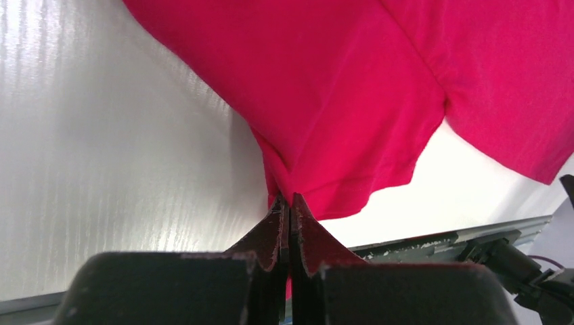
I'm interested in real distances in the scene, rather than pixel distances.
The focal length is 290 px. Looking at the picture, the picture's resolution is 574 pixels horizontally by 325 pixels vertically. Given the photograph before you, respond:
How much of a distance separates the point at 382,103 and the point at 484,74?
0.10 meters

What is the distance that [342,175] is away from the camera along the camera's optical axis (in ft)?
0.60

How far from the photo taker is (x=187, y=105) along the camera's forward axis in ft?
0.38

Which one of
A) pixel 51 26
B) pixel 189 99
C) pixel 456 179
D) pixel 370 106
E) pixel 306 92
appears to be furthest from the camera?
pixel 456 179

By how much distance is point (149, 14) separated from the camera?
94 mm

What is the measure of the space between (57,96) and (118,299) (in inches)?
3.63

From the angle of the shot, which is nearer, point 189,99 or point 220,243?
point 189,99

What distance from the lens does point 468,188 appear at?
30.9 cm

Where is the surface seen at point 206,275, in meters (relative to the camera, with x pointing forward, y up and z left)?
(0.033, -0.013, 0.010)

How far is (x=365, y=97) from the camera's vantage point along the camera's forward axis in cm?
16.0

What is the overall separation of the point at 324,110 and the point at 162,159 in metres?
0.08

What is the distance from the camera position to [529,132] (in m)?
0.31

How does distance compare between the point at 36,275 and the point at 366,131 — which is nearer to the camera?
the point at 36,275

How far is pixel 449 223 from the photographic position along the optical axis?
0.33 meters

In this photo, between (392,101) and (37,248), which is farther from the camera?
(392,101)

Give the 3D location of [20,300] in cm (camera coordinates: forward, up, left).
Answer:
(12.4, -5.8, 11.6)

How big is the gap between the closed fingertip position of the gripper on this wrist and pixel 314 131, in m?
0.04

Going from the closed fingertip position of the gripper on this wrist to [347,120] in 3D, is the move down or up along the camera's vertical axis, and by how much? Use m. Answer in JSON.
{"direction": "up", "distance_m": 0.042}

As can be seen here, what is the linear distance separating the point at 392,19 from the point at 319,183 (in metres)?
0.10

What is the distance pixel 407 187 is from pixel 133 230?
19.9 cm

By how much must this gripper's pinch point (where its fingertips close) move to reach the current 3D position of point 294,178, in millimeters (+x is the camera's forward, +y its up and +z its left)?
(13, 10, -3)

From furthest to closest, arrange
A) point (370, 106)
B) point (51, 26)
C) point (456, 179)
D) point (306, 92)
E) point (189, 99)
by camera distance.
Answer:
point (456, 179) > point (370, 106) > point (306, 92) > point (189, 99) > point (51, 26)

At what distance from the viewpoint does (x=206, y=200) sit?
0.477ft

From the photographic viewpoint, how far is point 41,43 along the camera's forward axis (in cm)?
8.5

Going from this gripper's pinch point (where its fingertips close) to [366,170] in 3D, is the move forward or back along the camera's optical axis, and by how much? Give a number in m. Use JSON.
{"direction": "forward", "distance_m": 0.037}

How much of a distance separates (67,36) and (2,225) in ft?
0.24

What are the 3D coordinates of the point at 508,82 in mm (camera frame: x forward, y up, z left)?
(231, 67, -173)
